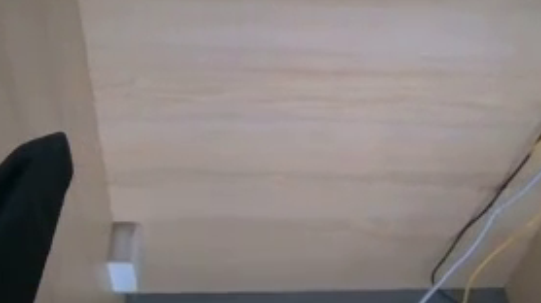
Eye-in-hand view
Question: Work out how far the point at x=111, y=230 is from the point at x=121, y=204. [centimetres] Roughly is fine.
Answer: It's about 5 centimetres.

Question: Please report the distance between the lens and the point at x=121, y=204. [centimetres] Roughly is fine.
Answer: Roughly 96 centimetres.

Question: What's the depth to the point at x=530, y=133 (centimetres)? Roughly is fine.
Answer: It's about 94 centimetres away.

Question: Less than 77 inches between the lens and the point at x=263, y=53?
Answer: Yes.

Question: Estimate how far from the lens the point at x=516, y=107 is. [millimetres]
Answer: Estimated at 903 millimetres.

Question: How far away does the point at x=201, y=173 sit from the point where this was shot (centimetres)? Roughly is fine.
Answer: Somewhere near 94 centimetres.

